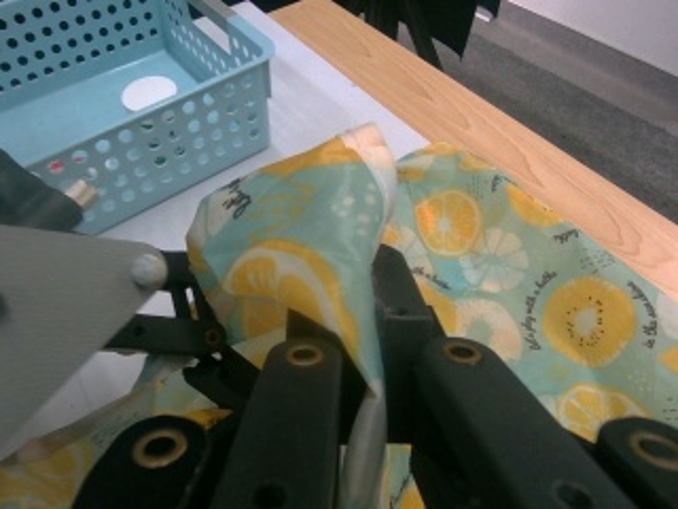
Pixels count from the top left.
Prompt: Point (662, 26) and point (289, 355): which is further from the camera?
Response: point (662, 26)

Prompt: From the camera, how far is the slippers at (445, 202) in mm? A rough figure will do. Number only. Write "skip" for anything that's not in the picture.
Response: skip

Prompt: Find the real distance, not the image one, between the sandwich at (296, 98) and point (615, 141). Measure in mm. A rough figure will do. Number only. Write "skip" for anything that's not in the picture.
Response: skip

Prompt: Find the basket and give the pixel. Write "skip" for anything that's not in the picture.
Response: (77, 85)

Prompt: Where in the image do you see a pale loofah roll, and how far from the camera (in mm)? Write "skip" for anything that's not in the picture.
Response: skip

